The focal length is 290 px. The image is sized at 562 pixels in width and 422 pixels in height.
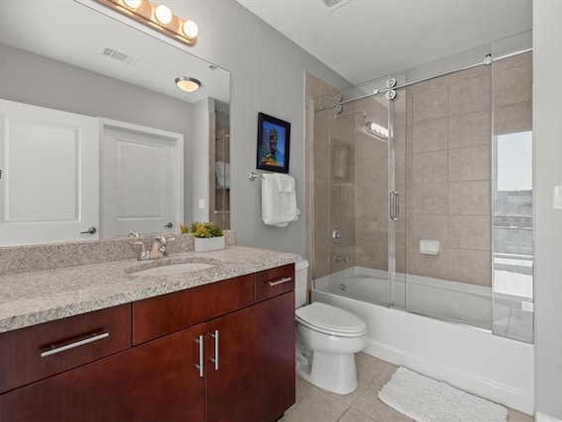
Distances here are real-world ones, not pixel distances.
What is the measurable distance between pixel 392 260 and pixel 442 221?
603 millimetres

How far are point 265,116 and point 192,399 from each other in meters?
1.80

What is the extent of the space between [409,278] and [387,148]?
3.91 ft

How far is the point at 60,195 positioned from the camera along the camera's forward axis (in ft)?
4.04

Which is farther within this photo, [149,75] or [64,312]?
[149,75]

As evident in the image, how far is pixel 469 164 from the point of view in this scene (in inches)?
104

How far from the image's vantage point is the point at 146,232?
1528mm

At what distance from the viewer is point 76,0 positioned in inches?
51.1

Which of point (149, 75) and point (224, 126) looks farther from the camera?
point (224, 126)

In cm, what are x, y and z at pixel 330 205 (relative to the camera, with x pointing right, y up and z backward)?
(48, 6, -285)

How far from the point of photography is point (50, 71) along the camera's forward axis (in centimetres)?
120

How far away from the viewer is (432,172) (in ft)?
9.19

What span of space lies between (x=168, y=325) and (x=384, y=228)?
7.08 feet

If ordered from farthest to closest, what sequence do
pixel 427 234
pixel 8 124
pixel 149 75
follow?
pixel 427 234 → pixel 149 75 → pixel 8 124

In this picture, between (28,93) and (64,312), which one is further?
(28,93)

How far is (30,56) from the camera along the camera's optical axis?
1148mm

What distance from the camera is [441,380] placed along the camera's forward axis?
190 centimetres

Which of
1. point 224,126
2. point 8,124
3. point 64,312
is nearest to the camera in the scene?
point 64,312

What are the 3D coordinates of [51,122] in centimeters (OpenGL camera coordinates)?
(-98, 38, -121)

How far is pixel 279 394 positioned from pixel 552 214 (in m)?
1.59

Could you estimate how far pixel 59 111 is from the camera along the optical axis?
123 centimetres

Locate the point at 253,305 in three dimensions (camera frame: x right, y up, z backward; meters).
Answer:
(-0.12, -0.42, -1.29)

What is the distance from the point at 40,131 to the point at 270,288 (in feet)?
3.91
